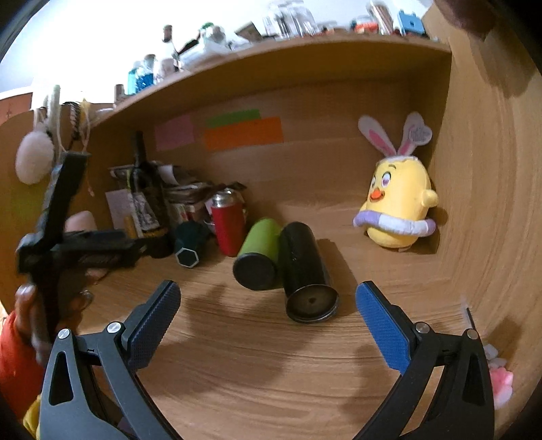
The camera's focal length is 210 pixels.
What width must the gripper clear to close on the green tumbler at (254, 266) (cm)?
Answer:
5.8
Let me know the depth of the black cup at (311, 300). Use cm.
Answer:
22.8
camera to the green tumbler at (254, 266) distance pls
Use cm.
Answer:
29.6
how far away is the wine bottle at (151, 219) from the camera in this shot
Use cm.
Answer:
41.0
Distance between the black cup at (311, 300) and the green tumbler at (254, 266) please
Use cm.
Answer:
10.0
